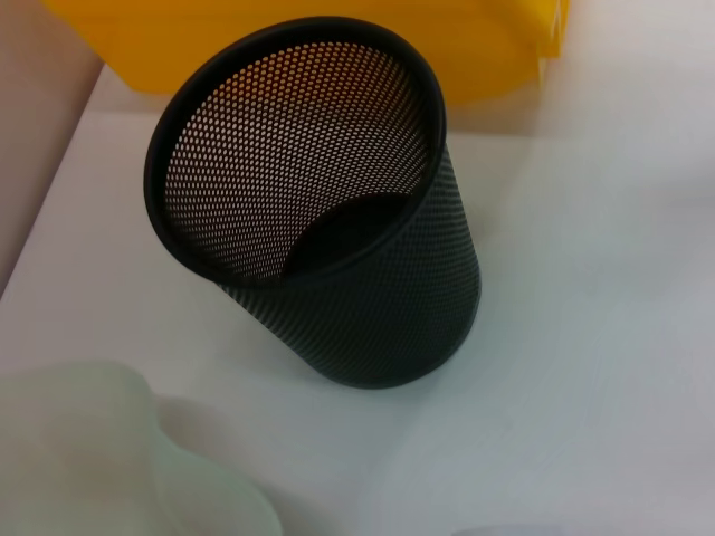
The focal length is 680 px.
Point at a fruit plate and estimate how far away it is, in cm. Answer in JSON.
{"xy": [113, 462], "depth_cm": 24.3}
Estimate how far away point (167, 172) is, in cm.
19.5
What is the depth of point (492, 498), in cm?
22.5
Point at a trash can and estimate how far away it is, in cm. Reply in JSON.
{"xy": [336, 46], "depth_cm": 20.2}
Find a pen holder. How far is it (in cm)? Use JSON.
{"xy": [325, 213], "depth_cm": 27.8}
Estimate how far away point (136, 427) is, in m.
0.23
